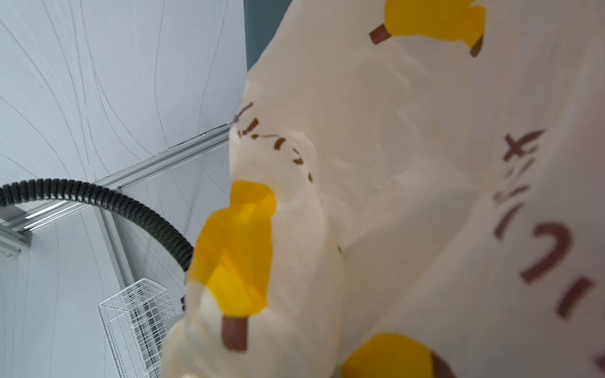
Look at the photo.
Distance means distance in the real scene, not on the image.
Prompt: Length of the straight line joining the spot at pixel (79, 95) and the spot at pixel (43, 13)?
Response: 16.2 cm

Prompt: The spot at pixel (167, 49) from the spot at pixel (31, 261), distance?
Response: 52.9 cm

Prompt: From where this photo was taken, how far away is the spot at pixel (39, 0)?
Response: 44.3 cm

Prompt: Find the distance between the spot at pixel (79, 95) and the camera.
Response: 60.0 cm

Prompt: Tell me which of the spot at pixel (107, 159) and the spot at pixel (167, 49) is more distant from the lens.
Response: the spot at pixel (107, 159)

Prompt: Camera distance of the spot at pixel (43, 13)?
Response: 45.9 cm

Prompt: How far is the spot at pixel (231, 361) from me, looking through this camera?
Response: 8.0 cm

